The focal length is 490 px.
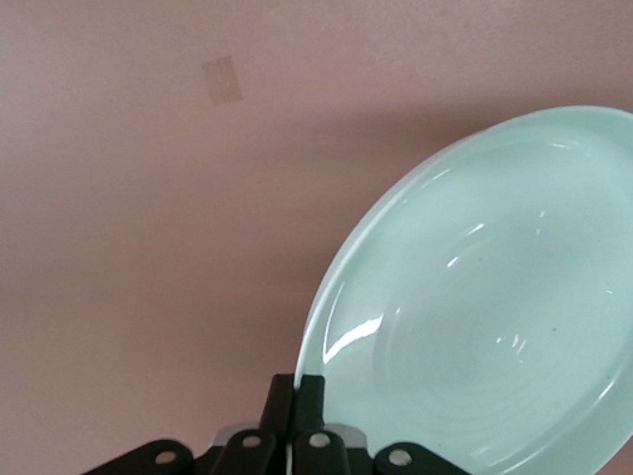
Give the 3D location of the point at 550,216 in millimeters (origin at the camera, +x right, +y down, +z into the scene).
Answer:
(84, -8, 172)

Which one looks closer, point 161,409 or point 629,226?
point 629,226

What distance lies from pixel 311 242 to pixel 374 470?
0.25 meters

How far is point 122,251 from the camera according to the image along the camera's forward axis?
1.302 ft

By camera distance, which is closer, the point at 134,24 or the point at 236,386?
the point at 134,24

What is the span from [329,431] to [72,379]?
0.42m

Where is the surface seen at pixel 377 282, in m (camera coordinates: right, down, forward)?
(0.021, 0.015, 0.165)

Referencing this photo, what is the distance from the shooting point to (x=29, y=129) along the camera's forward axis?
0.38 metres

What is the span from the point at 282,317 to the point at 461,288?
0.22 m

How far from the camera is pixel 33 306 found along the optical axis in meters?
0.44

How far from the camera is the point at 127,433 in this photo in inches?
18.55

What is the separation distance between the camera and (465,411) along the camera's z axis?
0.657 ft

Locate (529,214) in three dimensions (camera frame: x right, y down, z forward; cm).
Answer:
(7.5, -0.8, 17.0)

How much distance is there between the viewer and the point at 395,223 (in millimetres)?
155

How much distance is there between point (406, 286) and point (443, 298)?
0.02 meters

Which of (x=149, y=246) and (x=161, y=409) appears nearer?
(x=149, y=246)

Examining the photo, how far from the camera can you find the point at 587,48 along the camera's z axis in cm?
26.5

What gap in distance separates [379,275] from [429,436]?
7.9cm

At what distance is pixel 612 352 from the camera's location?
20.6cm

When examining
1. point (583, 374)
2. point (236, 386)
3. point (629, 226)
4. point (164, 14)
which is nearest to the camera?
point (629, 226)

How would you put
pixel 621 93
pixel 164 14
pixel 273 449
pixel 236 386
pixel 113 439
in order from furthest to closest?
1. pixel 113 439
2. pixel 236 386
3. pixel 164 14
4. pixel 621 93
5. pixel 273 449

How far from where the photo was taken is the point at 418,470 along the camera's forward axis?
105 mm

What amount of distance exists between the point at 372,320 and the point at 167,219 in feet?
0.81
